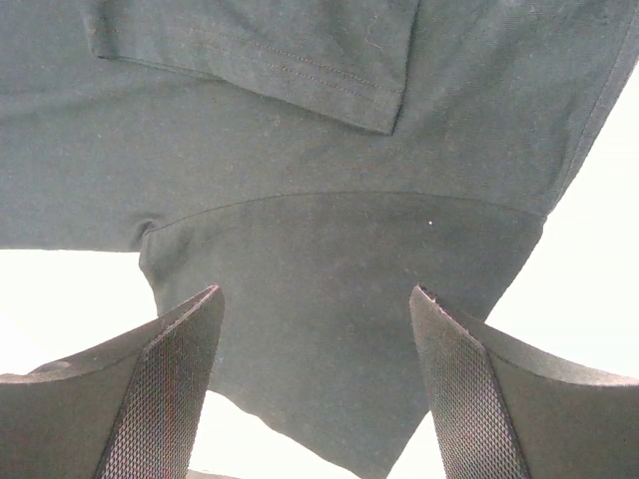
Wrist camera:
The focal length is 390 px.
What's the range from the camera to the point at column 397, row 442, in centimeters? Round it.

26 cm

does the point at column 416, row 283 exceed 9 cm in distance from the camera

yes

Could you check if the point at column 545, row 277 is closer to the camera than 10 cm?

no

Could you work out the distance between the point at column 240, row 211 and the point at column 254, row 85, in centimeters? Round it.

7 cm

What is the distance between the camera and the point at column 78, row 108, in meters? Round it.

0.26 m

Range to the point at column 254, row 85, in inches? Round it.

8 in

